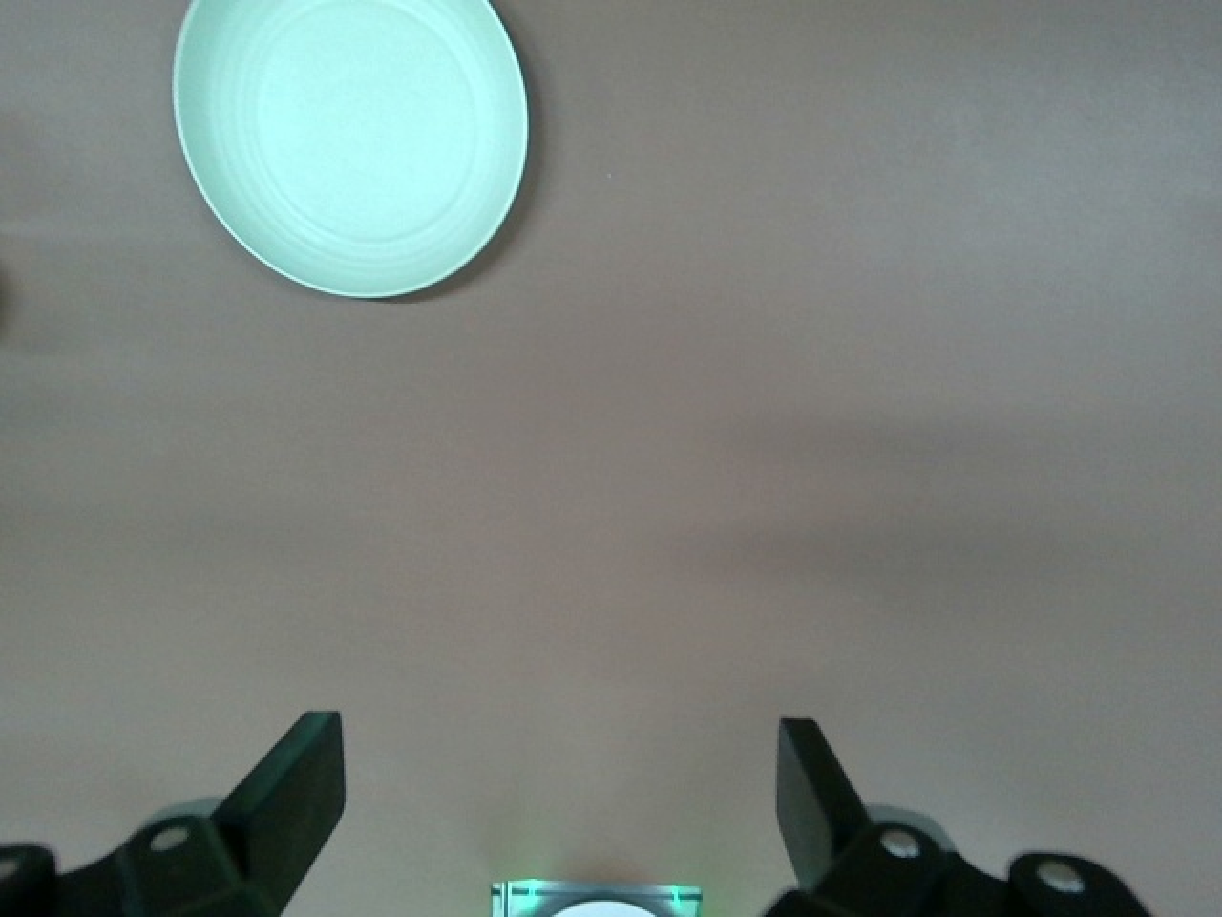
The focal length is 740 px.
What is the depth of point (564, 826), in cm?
65.1
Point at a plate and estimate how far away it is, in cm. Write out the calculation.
Location: (354, 132)
Opposite edges: (184, 149), (526, 149)
Size in pixels = 526 − 184 = 342 px
Physical size ≈ 22.6 cm
Depth = focal length × physical size / size in pixels = 740 × 22.6 / 342 = 48.9 cm
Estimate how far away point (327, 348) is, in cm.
54.1
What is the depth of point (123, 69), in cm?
49.1
